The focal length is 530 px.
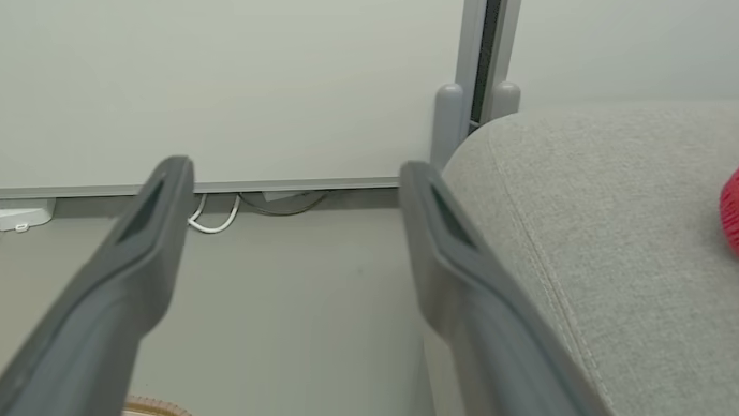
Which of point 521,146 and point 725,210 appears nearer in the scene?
point 725,210

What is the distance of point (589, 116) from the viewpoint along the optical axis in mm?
466

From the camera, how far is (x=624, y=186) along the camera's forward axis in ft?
1.223

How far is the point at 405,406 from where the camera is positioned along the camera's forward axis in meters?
0.638

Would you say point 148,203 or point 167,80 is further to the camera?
point 167,80

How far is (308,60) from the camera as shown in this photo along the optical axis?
28.24 inches

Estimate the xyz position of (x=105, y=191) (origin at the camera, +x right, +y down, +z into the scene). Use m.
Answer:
(-0.437, -0.025, 0.820)

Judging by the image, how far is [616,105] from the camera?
0.495 metres

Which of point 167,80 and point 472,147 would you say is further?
point 167,80

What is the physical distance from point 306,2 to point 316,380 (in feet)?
1.581

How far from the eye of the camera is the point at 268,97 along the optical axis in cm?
74.5

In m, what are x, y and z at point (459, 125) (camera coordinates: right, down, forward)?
(0.134, -0.126, 0.807)

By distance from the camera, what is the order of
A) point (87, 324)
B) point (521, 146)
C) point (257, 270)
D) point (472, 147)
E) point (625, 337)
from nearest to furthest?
point (87, 324)
point (625, 337)
point (521, 146)
point (472, 147)
point (257, 270)

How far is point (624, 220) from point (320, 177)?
0.556 metres

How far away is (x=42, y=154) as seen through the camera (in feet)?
2.511

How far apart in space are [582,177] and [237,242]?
58.4 centimetres

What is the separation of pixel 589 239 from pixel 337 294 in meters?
0.474

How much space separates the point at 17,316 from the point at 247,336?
0.334 meters

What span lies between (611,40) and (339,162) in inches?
16.76

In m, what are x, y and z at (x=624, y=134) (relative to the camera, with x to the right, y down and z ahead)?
(0.198, -0.059, 0.430)

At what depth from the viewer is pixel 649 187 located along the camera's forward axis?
14.55 inches

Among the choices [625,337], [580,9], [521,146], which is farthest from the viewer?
[580,9]

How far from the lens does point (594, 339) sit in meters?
0.293
